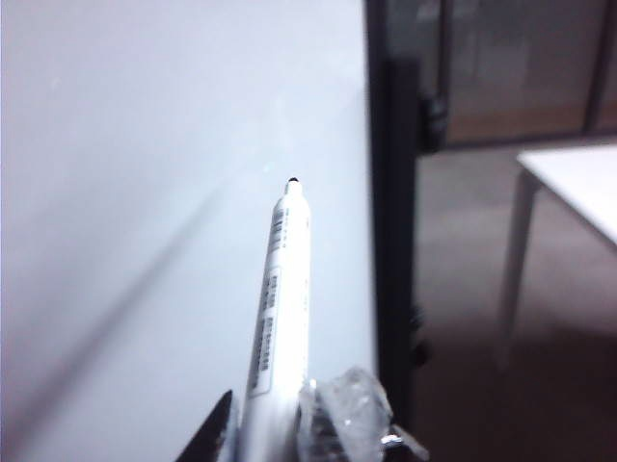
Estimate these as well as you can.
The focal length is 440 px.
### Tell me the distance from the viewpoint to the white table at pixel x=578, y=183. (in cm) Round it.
approx. 97 cm

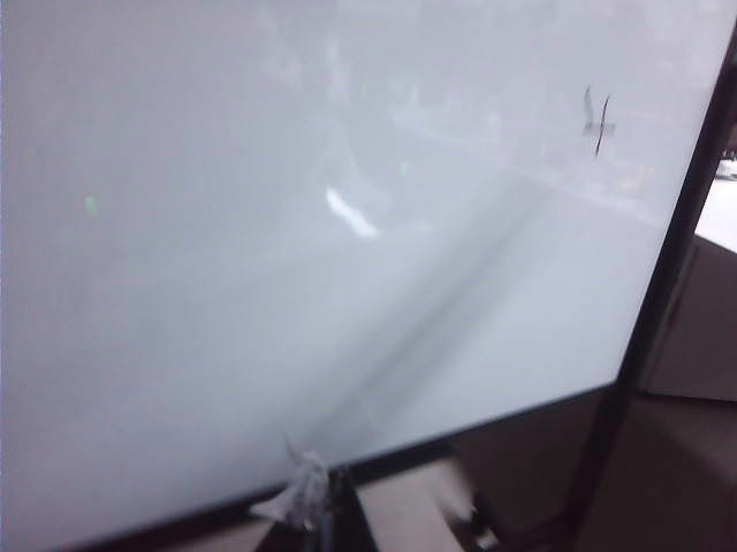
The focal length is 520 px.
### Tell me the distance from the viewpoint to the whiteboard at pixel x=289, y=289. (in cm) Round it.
approx. 49 cm

